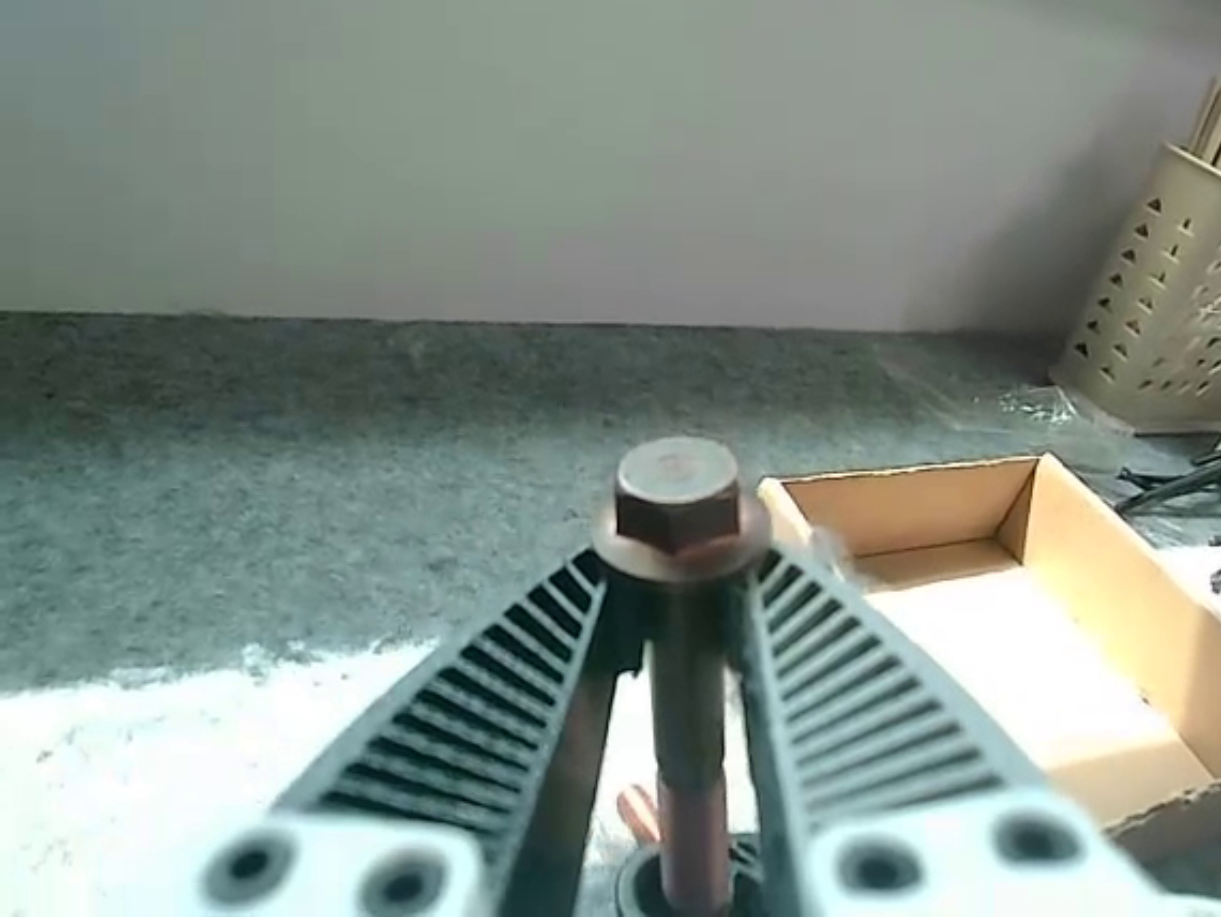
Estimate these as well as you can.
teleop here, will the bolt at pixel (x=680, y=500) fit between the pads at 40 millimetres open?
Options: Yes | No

Yes

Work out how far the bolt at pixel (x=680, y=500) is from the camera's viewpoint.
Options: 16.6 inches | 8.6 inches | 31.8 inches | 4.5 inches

4.5 inches

